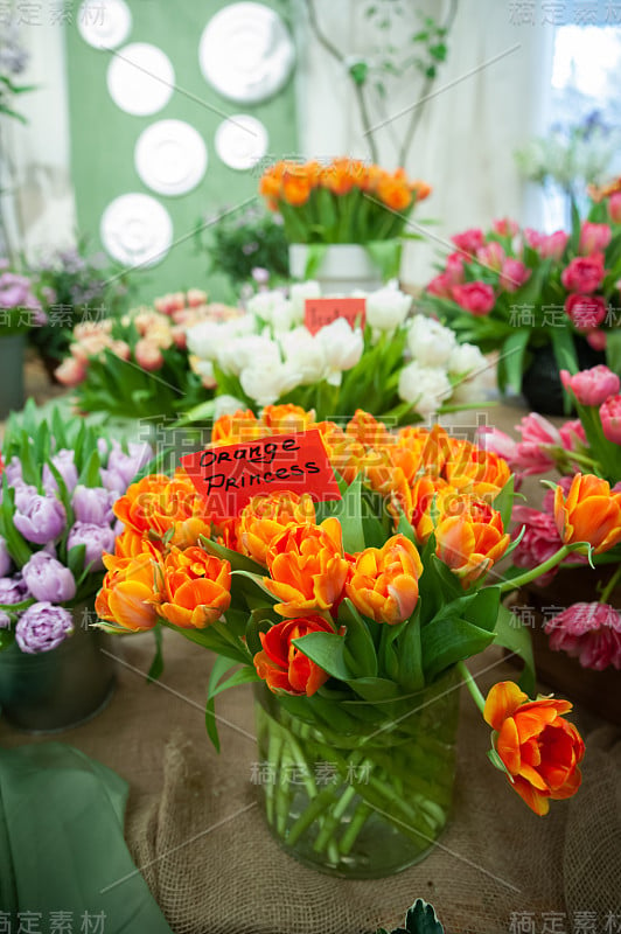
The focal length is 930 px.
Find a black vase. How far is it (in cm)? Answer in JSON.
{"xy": [550, 377], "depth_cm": 141.5}
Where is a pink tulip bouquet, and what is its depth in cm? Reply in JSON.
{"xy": [140, 356], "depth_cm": 141.3}
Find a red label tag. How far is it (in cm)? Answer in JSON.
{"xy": [262, 471], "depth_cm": 77.9}
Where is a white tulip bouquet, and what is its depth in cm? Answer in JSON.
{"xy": [333, 361], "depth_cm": 107.6}
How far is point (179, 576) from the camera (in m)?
0.692
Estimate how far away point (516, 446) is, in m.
0.990
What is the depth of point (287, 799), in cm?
84.8
